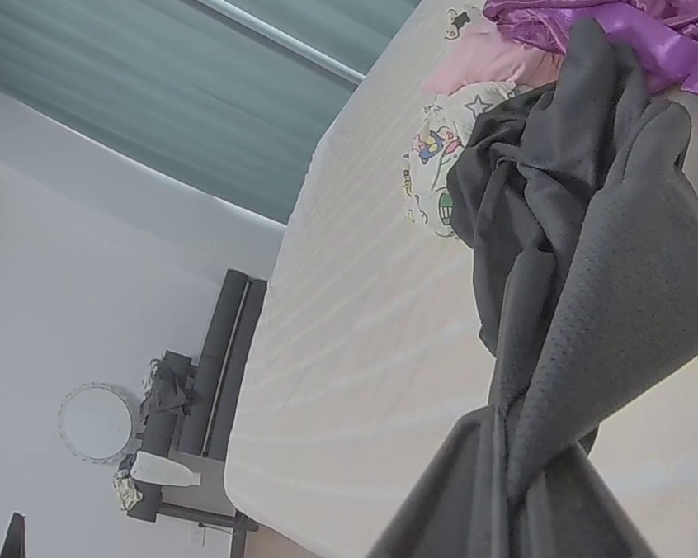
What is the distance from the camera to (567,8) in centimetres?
26.7

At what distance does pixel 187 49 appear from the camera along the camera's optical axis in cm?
201.9

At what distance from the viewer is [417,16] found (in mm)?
1140

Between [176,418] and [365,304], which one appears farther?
[176,418]

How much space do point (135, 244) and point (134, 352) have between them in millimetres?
702

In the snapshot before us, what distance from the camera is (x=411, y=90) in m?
0.870

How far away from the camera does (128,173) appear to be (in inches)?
115.61

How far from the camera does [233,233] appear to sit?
3156 millimetres

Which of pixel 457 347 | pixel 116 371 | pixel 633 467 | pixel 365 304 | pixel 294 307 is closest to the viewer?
pixel 633 467

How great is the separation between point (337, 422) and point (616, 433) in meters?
0.474

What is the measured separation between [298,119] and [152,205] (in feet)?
4.302

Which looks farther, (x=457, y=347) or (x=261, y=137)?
(x=261, y=137)

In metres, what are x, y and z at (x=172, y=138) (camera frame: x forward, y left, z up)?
(2.690, 1.167, 0.834)

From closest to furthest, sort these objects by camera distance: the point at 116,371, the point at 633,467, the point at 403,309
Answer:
the point at 633,467
the point at 403,309
the point at 116,371

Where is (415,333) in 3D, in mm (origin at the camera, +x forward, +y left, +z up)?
(499, -74, -64)

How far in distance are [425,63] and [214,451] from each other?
2459 mm

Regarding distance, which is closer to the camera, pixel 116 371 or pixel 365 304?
pixel 365 304

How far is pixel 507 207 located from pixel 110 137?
3174mm

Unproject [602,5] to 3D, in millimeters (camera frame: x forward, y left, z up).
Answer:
(236, -179, 203)

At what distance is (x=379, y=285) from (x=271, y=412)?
1.826 feet

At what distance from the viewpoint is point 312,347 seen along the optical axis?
34.89 inches

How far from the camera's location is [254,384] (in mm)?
1377

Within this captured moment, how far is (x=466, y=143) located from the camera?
1.310ft
